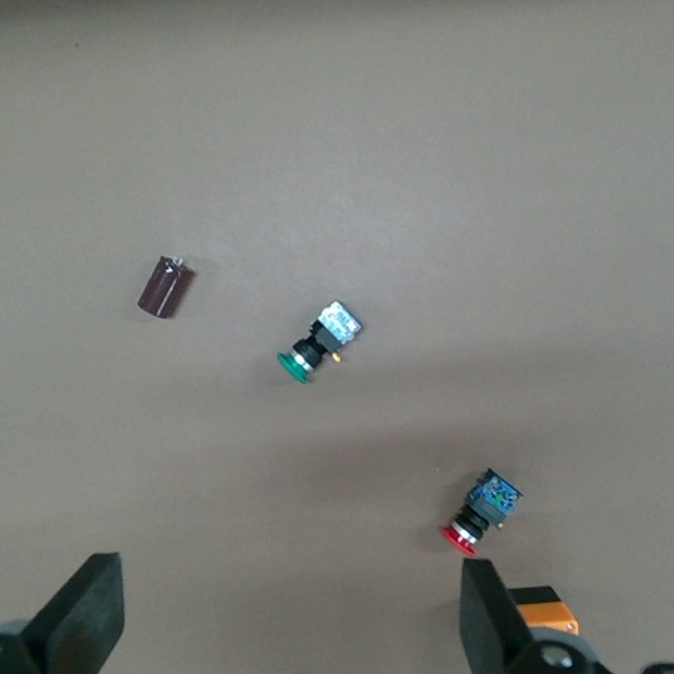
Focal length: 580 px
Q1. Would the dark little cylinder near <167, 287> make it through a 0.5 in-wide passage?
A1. no

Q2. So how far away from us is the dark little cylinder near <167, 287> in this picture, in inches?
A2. 20.6 in

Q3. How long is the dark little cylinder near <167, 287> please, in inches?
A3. 2.1 in

